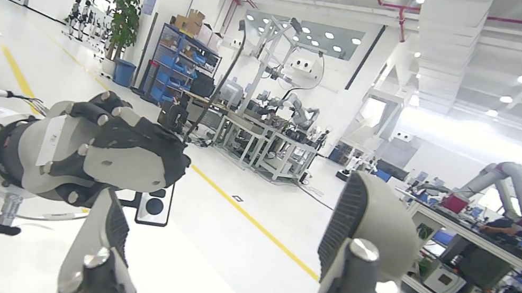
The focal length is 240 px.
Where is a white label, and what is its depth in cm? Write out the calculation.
Pixel: (55, 124)
Endpoints: (42, 166), (58, 116)
Span in the image = sqrt((58 - 42)^2 + (166 - 116)^2) = 52 px
Real span: about 3.9 cm
Distance from the camera = focal length * real span / span in the image = 240 * 3.9 / 52 = 18.0 cm
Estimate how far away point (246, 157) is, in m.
4.49
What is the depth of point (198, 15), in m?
4.39
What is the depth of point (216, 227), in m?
2.10
